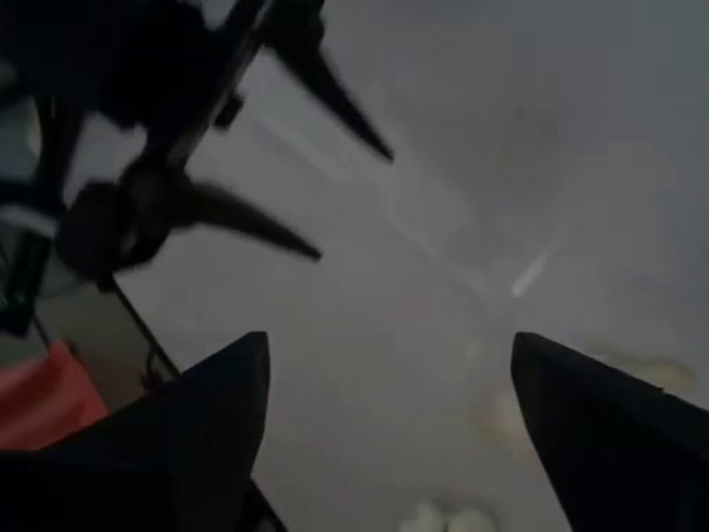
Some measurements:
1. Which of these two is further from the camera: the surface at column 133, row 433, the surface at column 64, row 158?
the surface at column 64, row 158
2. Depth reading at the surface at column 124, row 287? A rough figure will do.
62 centimetres
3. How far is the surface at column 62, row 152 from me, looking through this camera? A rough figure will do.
71 centimetres
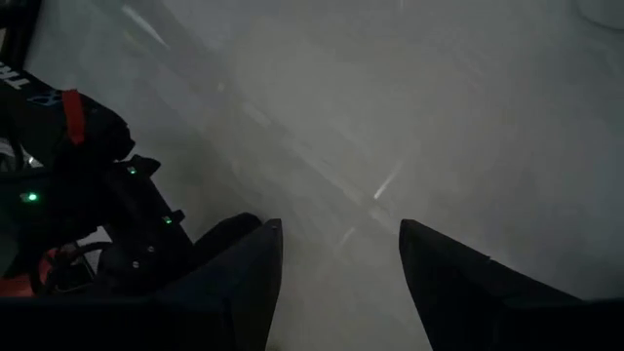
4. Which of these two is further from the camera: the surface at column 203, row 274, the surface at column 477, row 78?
the surface at column 477, row 78
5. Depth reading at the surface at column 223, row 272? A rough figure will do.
7 centimetres
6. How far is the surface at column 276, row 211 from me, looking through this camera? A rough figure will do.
29 centimetres
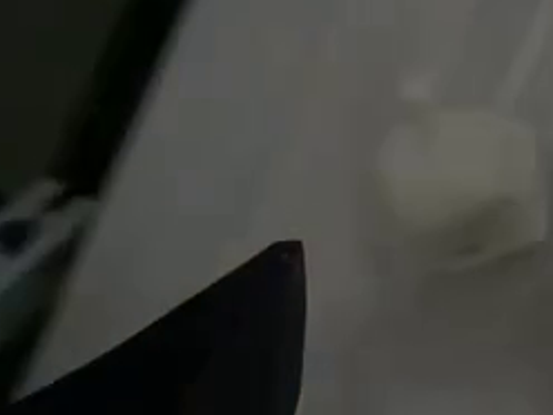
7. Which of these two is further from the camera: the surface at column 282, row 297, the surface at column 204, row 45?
the surface at column 204, row 45
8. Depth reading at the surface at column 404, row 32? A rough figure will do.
15 centimetres
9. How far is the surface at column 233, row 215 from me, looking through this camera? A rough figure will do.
17 centimetres
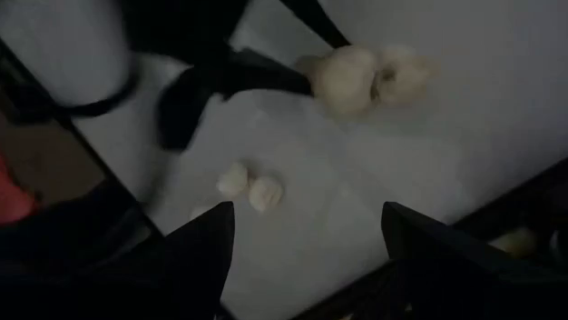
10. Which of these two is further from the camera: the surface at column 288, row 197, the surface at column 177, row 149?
the surface at column 288, row 197
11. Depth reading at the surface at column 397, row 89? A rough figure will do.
23 centimetres
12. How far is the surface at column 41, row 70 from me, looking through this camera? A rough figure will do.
38 centimetres
